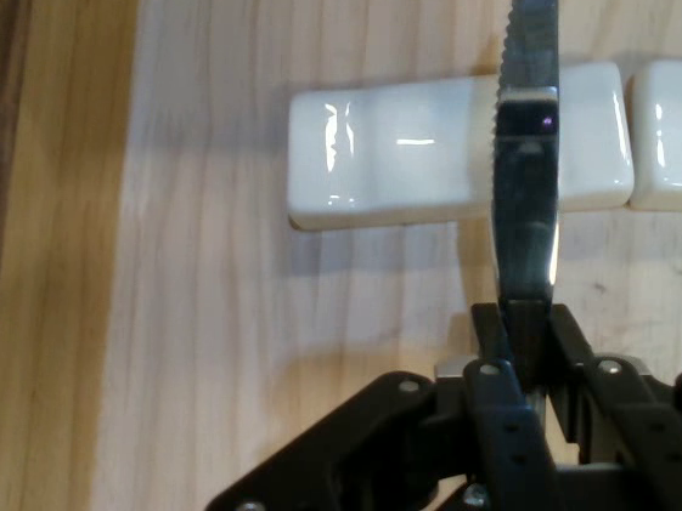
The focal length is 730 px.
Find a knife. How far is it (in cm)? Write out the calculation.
Position in the image: (525, 228)
Edge pixels: (494, 159), (557, 160)
Span in pixels = √((557 − 494)² + (160 − 159)²) = 63 px
Physical span ≈ 1.4 cm
Distance from the camera = focal length × physical span / span in pixels = 730 × 1.4 / 63 = 16.2 cm
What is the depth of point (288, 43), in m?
0.257
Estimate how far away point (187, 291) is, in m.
0.246
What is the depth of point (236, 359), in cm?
24.0
